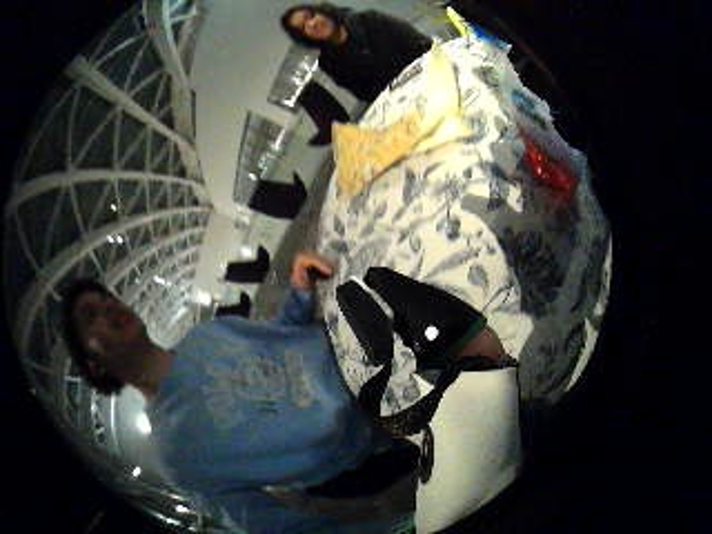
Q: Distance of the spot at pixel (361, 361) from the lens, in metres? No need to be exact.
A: 0.22 metres
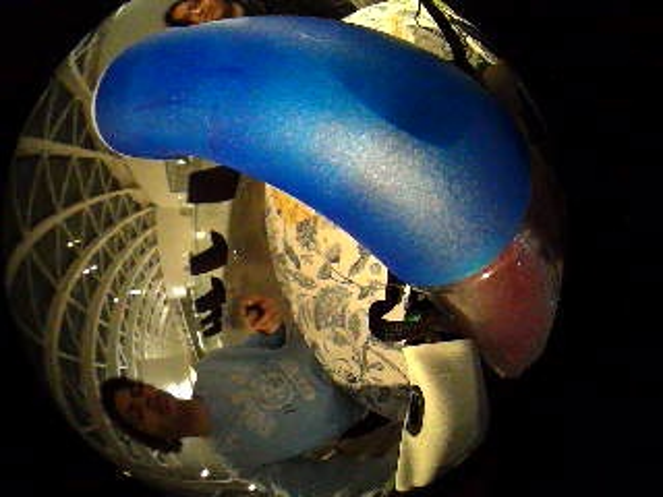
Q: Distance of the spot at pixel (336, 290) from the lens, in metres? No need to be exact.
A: 0.28 metres
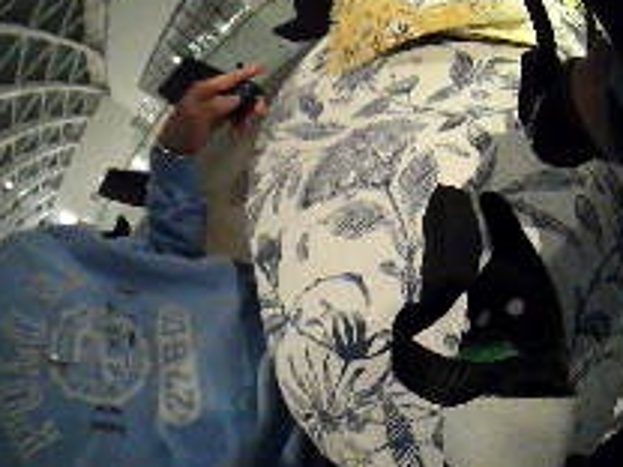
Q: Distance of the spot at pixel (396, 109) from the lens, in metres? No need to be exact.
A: 0.21 metres
